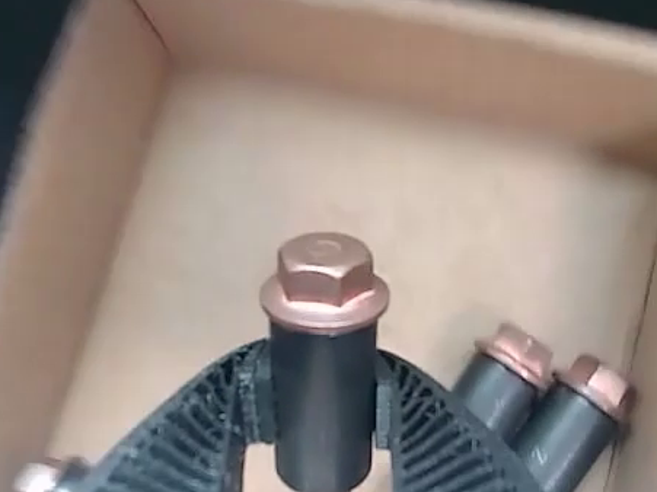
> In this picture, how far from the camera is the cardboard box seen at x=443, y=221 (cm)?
I'd say 19.2 cm.
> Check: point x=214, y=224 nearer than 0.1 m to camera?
nope
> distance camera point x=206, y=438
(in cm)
I'd say 9.8 cm.
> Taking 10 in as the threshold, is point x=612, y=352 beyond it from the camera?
nope
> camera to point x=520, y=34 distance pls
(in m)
Its depth is about 0.166 m.
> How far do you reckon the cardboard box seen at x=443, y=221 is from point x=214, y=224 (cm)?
The distance is about 7.0 cm.
